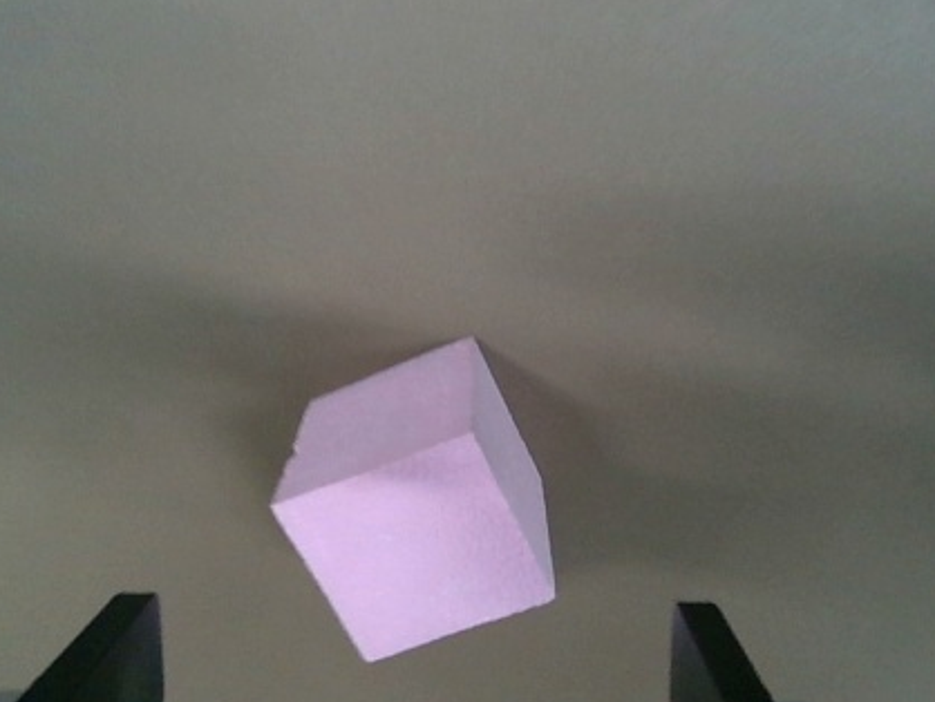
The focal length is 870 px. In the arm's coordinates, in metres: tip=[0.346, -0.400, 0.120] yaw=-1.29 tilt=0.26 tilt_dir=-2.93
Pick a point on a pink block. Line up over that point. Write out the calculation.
Pink block: pixel (408, 504)
Where the gripper would land: (436, 468)
Offset right in the picture ≈ -0.008 m
Offset up in the picture ≈ -0.011 m
Picture right, in the arm's axes = (cos(yaw), sin(yaw)) = (cos(-1.29), sin(-1.29)) = (0.277, -0.961)
Picture up, in the arm's axes = (-sin(yaw), cos(yaw)) = (0.961, 0.277)
Move = offset right × picture right + offset up × picture up = -0.008 × (0.277, -0.961) + (-0.011) × (0.961, 0.277) = (-0.013, 0.005) m
Target = tip + move = (0.346, -0.400) + (-0.013, 0.005) = (0.333, -0.395) m
Length of the move = √((-0.013)² + 0.005²) = 0.014 m
Lined up to begin with (within 0.02 m)? 0.014 < 0.02, so yes
